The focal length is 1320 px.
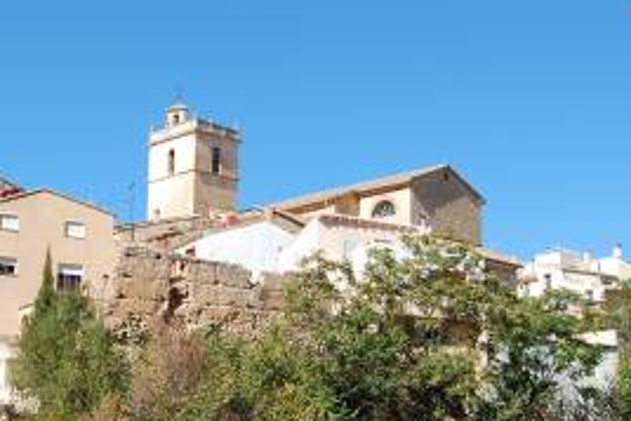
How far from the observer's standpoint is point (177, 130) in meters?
57.6

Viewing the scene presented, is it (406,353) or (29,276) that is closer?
(406,353)

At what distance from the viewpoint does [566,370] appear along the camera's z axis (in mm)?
18889

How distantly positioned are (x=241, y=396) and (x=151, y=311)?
13.0ft

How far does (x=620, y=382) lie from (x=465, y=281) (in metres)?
3.71

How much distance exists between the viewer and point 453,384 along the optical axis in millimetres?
16501

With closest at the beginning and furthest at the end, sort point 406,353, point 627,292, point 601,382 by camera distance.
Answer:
point 406,353 → point 601,382 → point 627,292

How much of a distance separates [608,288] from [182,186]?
25.8 metres

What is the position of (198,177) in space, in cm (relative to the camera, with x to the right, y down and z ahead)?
(-501, -142, 5657)

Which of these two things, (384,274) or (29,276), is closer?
(384,274)

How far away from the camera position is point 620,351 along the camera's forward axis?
21.6 m

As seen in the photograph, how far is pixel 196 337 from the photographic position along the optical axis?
17209mm

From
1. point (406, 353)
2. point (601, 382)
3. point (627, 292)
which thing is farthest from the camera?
point (627, 292)

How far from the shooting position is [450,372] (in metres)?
16.4

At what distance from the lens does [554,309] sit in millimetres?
17652

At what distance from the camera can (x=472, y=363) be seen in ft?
55.2

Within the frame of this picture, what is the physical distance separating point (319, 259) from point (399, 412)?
2.36 meters

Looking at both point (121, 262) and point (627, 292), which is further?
point (627, 292)

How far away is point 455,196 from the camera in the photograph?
1587 inches

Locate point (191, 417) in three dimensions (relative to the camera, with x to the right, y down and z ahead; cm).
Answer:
(-137, 229, 1449)

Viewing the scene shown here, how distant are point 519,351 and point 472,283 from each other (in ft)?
3.49

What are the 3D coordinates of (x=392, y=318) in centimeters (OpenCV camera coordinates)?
(96, 137, 1680)

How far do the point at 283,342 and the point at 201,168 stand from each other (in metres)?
40.8
